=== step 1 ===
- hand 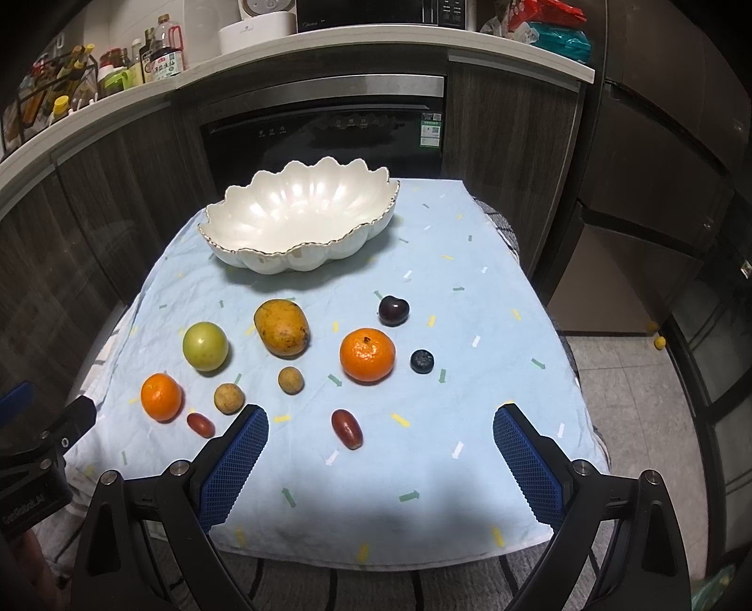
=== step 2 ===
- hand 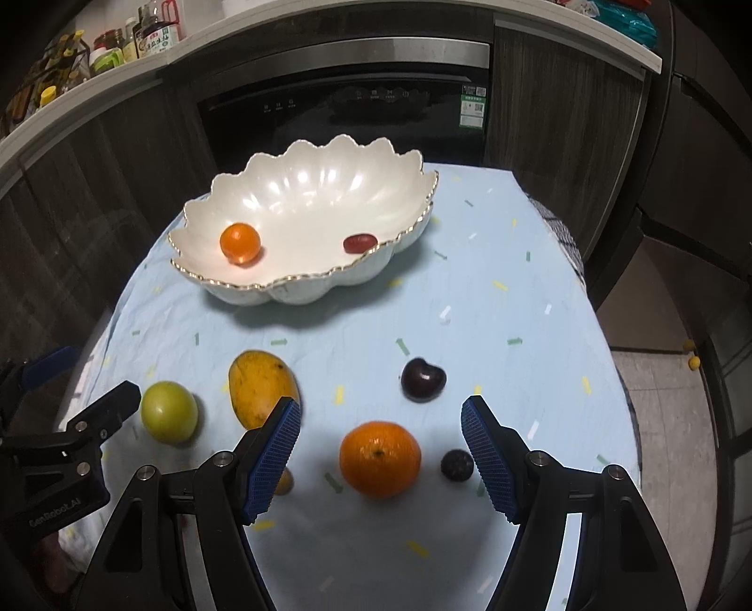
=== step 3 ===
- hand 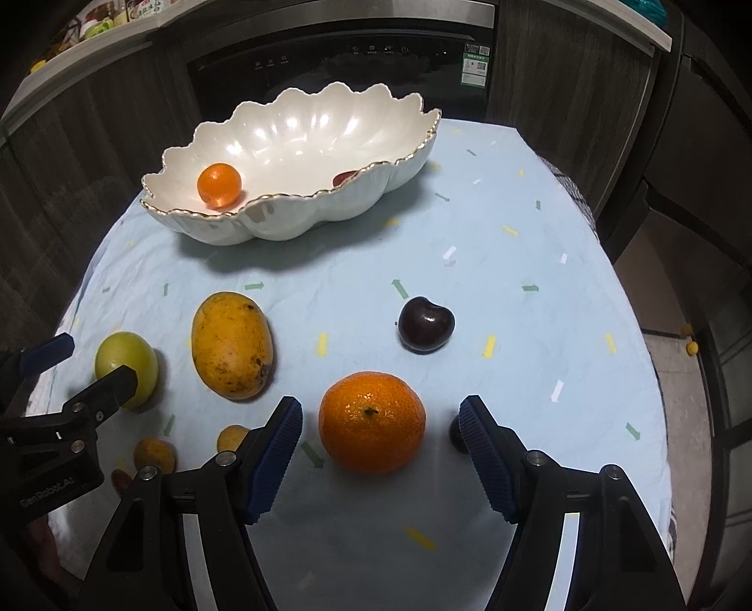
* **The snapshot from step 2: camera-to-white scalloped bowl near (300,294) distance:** 0.20 meters
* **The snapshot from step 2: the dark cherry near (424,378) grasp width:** 0.03 meters
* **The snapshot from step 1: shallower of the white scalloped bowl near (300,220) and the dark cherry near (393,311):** the dark cherry
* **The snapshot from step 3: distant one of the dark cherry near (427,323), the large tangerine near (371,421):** the dark cherry
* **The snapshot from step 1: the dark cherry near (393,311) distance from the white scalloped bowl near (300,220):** 0.25 meters
